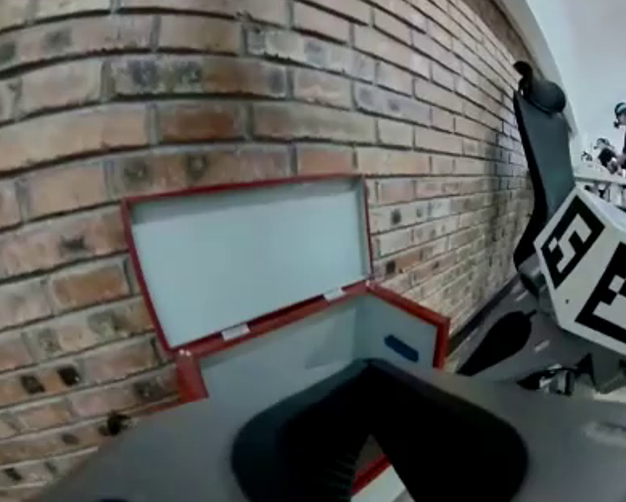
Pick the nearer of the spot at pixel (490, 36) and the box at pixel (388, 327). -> The box at pixel (388, 327).
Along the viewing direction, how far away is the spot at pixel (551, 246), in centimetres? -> 12.2 centimetres.
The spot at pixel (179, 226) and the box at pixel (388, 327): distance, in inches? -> 14.8 inches.
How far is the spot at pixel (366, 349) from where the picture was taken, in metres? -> 0.498 metres.
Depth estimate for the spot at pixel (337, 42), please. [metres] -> 0.343 metres.
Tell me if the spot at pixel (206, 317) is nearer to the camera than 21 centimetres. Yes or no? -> No.
